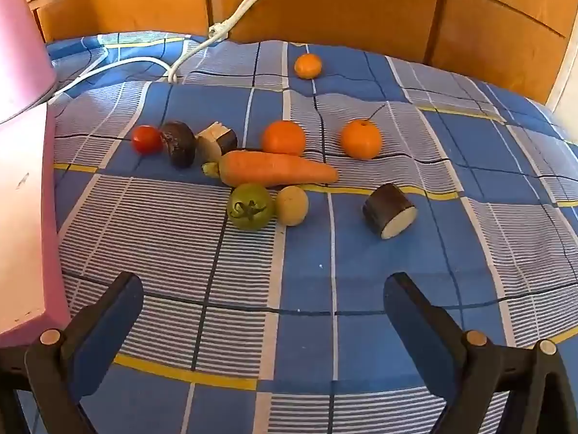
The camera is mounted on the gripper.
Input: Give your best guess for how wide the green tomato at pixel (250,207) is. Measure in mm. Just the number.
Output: 32
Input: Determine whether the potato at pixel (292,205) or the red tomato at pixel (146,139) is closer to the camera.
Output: potato
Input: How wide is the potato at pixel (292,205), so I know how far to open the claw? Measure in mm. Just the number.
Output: 24
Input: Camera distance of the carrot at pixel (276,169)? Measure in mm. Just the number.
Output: 228
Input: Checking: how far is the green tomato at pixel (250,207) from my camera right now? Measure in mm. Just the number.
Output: 193
